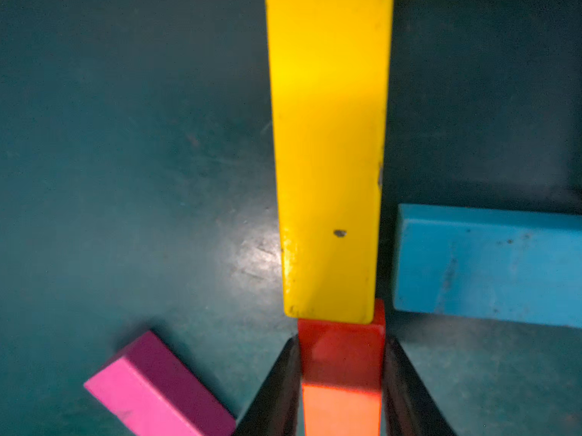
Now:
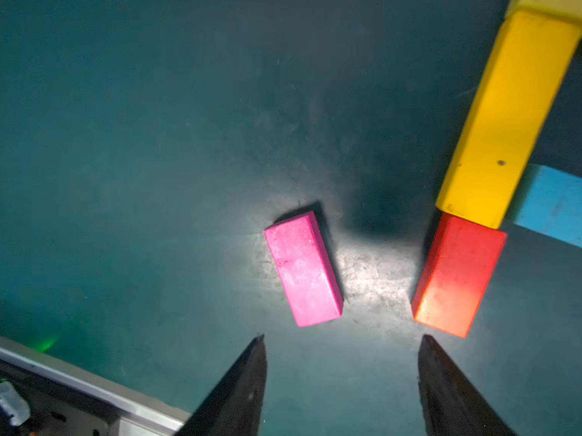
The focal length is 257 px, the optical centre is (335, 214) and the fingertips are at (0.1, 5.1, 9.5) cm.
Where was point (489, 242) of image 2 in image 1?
[362, 343]
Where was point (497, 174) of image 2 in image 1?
[341, 251]
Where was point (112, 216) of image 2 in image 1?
out of view
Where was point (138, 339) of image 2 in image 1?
out of view
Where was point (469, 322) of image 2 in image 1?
out of view
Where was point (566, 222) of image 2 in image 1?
[469, 293]
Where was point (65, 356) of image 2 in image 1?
out of view
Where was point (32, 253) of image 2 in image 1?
out of view
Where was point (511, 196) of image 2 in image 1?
[374, 275]
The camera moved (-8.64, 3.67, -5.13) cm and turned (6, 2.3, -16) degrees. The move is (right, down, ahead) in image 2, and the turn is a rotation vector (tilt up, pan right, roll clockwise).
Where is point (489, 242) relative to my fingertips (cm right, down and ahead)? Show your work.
In image 1: (362, 343)
Lens distortion: small
Without the rotation = (362, 343) rotated by (-6, -2.3, 16) degrees = (310, 379)
Disparity in x = 310 - 489 = -179 px
Pixels from centre = 310 - 335 = -25 px
Depth = (focal length * move right - pixels from centre * move ahead) / disparity = (257 * (-8.64) - (-25) * (-5.13)) / (-179) = (-2220.48 - 128.25) / (-179) = -2348.73 / (-179) = 13.1 cm
Right of the camera = (x - centre x) * depth / focal length = (489 - 335) * 13.1 / 257 = 7.8 cm
Down from the camera = (y - centre y) * depth / focal length = (242 - 214) * 13.1 / 257 = 1.4 cm
Offset = (right, down, depth) - fingertips = (7.8, 1.4, 13.1) - (0.1, 5.1, 9.5) = (7.7, -3.7, 3.6) cm
Between the fingers? no
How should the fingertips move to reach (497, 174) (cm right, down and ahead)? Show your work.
In image 1: (341, 251)
Lens distortion: small
Without the rotation = (341, 251) rotated by (-6, -2.3, 16) degrees = (316, 277)
Disparity in x = 316 - 497 = -181 px
Pixels from centre = 316 - 335 = -19 px
Depth = (focal length * move right - pixels from centre * move ahead) / disparity = (257 * (-8.64) - (-19) * (-5.13)) / (-181) = (-2220.48 - 97.47) / (-181) = -2317.95 / (-181) = 12.8 cm
Right of the camera ~ 8.1 cm
Down from the camera ~ -1.8 cm
Offset = (right, down, depth) - fingertips = (8.1, -1.8, 12.8) - (0.1, 5.1, 9.5) = (8.0, -6.9, 3.3) cm
Between the fingers? no
